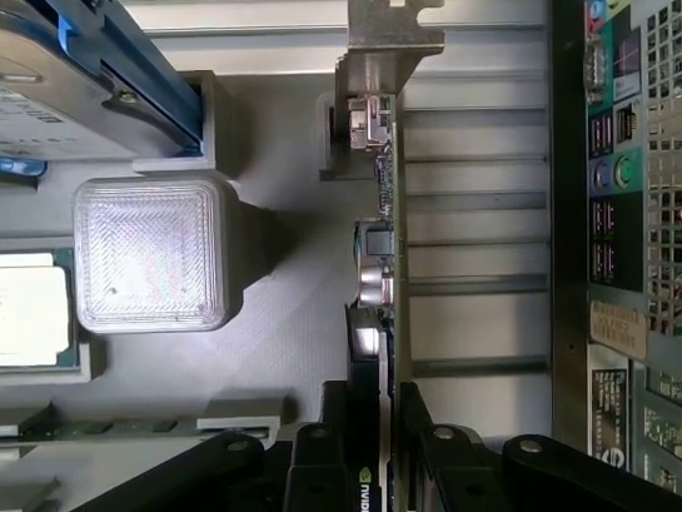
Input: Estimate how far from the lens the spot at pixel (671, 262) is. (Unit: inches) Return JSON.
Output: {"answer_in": 6.5}
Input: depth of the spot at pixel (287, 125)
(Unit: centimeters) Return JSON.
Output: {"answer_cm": 22.5}
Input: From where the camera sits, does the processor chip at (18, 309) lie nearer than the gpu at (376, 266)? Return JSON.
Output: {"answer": false}
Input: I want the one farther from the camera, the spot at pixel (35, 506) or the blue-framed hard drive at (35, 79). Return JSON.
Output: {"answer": "spot at pixel (35, 506)"}
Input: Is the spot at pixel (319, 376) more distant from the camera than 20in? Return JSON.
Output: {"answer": false}
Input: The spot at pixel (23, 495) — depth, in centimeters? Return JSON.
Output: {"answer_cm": 21.9}
